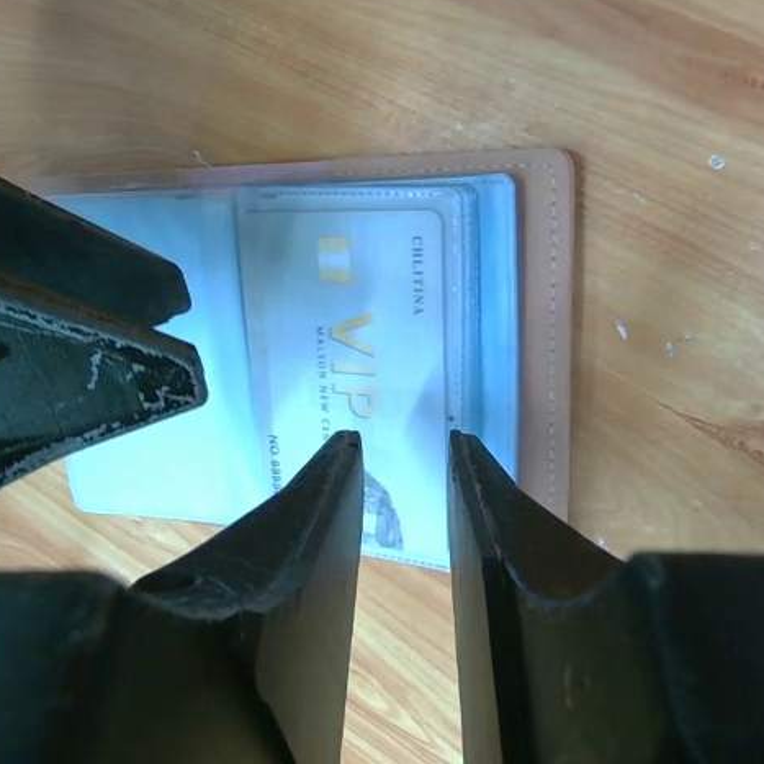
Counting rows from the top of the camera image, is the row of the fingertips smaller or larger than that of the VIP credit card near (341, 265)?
The row number is larger for the fingertips.
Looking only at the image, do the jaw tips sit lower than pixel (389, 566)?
No.
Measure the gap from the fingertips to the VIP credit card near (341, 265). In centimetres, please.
Around 5cm to the VIP credit card near (341, 265).
